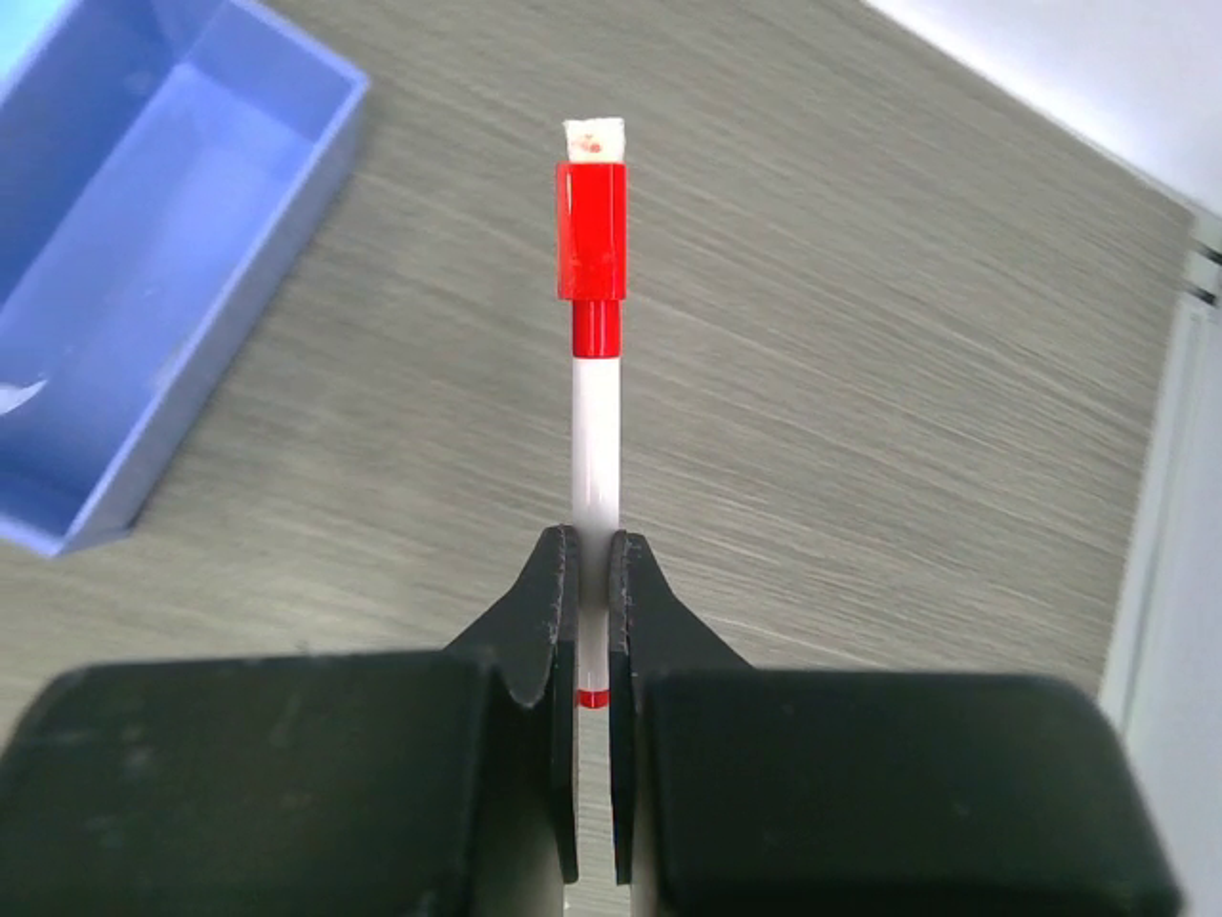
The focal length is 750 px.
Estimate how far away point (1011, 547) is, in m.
0.398
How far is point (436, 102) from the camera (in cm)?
31.2
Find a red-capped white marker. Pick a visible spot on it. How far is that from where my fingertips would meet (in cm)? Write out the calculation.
Where the fingertips would meet: at (599, 548), depth ~ 14.9 cm
Red-capped white marker: at (592, 182), depth ~ 12.1 cm
Ahead = object depth - fingertip depth = 12.1 - 14.9 = -2.8 cm
Right of the fingertips ~ -0.1 cm
Down from the fingertips ~ -6.2 cm
Distance = sqrt(ahead**2 + right**2 + down**2) = sqrt((-2.8)**2 + (-0.1)**2 + (-6.2)**2) = 6.8 cm
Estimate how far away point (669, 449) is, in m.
0.337
